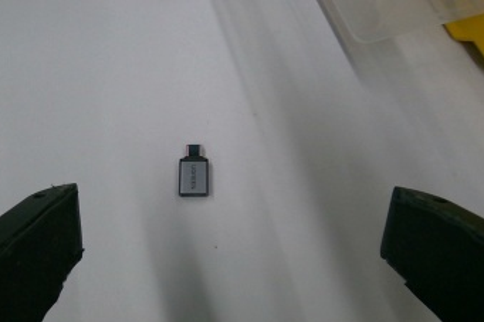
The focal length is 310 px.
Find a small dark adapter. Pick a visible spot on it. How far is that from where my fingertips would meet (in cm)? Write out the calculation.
Where the fingertips would meet: pixel (224, 188), depth ≈ 11.2 cm
Small dark adapter: pixel (195, 162), depth ≈ 15.3 cm
Ahead = object depth − fingertip depth = 15.3 − 11.2 = 4.1 cm
Right of the fingertips ≈ -1.1 cm
Down from the fingertips ≈ -1.0 cm
Straight-line distance = √(ahead² + right² + down²) = √(4.1² + (-1.1)² + (-1.0)²) = 4.4 cm
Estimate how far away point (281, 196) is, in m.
0.153
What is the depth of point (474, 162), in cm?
15.7
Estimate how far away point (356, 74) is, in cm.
17.5
